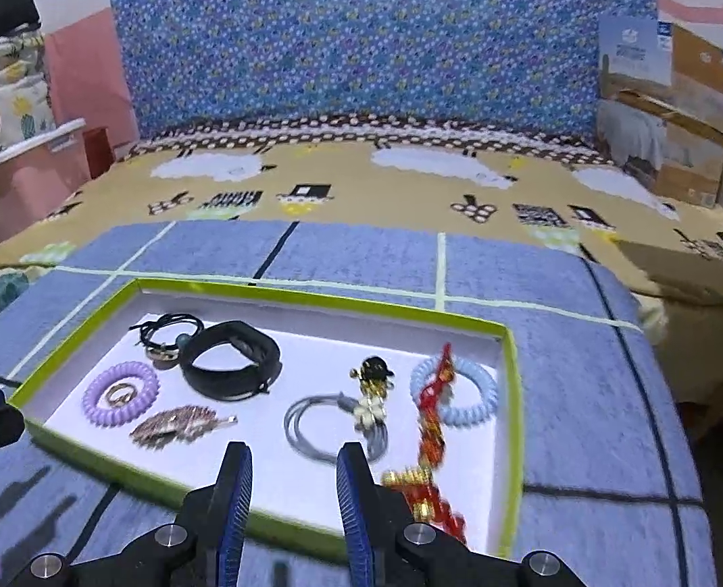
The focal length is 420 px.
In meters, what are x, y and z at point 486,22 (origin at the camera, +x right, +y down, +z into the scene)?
(0.443, -0.895, 1.114)

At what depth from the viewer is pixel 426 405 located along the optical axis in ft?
0.72

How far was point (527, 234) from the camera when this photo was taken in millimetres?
617

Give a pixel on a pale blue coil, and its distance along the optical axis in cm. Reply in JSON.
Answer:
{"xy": [456, 390], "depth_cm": 24.4}

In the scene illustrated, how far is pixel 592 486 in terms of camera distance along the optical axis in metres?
0.18

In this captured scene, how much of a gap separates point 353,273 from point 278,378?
0.14 meters

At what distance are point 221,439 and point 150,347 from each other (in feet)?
0.31

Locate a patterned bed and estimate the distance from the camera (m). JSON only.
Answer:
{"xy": [361, 188], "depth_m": 0.779}

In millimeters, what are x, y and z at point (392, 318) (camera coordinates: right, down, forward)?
(20, 15, 266)

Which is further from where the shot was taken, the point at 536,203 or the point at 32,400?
the point at 536,203

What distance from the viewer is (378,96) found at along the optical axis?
1.29 meters

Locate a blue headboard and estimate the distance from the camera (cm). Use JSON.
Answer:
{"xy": [361, 34], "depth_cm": 117.7}

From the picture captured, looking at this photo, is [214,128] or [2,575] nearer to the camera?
[2,575]

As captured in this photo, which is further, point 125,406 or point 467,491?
point 125,406

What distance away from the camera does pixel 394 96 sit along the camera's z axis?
128.8cm

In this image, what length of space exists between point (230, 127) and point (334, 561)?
1.41 meters

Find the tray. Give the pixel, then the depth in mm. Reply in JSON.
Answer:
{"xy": [513, 438], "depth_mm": 185}

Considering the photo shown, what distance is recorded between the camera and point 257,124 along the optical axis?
131.0cm

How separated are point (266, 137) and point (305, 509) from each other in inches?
46.19

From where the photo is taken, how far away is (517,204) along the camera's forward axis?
2.408ft

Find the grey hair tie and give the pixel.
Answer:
(334, 429)

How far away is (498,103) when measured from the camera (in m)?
1.26
